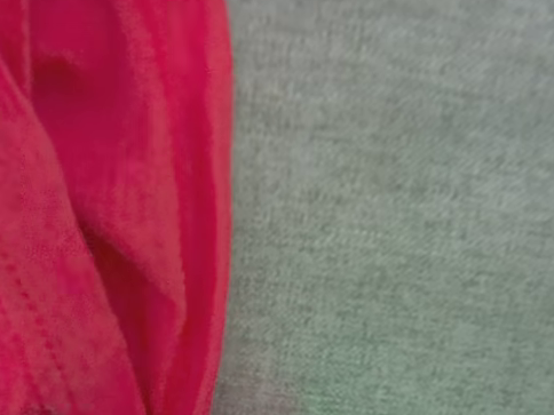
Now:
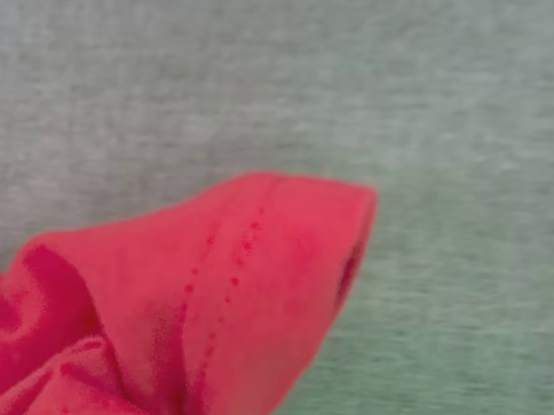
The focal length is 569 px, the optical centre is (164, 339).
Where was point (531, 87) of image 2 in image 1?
out of view
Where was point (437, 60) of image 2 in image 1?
out of view
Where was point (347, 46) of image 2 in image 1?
out of view
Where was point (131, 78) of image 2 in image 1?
out of view
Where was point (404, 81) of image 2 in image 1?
out of view
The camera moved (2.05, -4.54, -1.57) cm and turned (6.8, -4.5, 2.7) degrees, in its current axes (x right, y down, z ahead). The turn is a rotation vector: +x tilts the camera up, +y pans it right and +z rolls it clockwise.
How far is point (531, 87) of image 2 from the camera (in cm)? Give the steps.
Same point in image 1: out of view, so can't triangulate
Depth by eye ~ 9.3 cm
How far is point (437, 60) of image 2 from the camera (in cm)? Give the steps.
Same point in image 1: out of view, so can't triangulate
Depth by eye ~ 9.4 cm
